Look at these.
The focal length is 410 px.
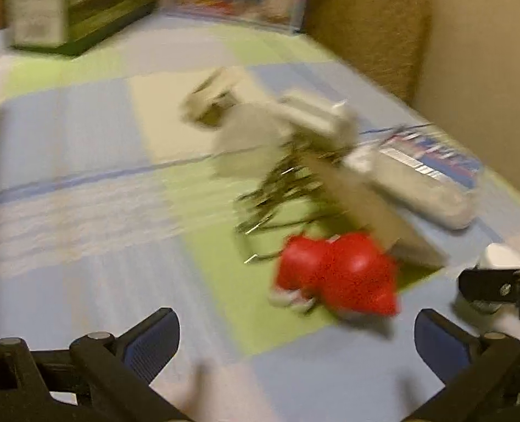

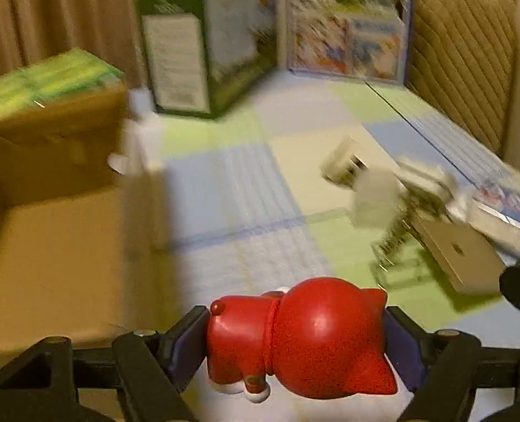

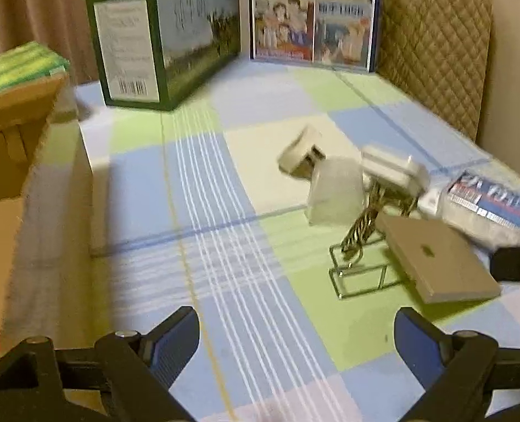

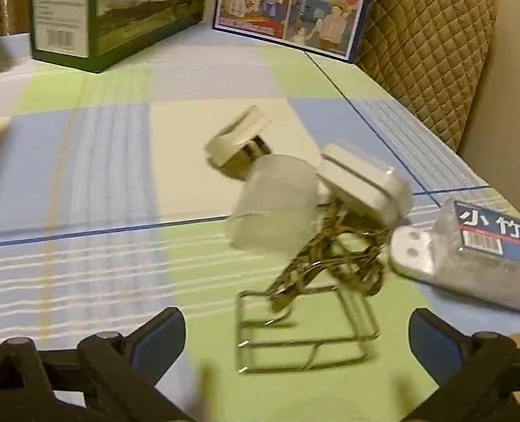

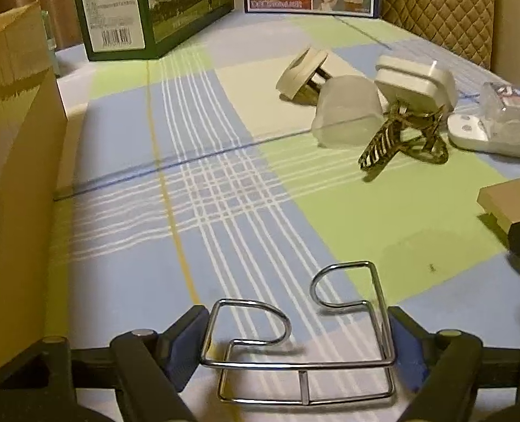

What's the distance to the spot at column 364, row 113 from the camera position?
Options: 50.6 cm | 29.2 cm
29.2 cm
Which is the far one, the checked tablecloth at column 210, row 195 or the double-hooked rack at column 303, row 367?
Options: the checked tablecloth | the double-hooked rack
the checked tablecloth
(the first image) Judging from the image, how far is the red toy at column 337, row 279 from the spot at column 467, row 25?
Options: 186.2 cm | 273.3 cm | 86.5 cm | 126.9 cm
86.5 cm
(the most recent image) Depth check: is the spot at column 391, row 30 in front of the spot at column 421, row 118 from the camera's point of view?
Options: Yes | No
No
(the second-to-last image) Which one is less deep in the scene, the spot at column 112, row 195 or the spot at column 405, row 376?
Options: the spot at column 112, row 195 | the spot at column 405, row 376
the spot at column 405, row 376
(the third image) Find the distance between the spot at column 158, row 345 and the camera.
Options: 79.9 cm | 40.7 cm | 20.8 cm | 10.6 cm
10.6 cm
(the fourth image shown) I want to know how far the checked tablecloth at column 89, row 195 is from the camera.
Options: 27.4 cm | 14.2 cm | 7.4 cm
27.4 cm
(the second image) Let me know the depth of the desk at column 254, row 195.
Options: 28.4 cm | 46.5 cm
46.5 cm
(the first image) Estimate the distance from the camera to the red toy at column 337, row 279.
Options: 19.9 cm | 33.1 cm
19.9 cm
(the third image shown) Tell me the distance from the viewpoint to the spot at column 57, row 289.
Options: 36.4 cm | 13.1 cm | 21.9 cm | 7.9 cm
21.9 cm
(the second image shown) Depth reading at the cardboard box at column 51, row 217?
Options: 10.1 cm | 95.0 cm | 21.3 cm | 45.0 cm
45.0 cm
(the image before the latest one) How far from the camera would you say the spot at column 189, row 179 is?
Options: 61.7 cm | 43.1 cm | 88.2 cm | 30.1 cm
30.1 cm
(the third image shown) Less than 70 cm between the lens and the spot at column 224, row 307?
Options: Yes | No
Yes
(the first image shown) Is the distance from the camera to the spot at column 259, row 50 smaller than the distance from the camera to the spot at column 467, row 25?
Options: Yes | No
Yes
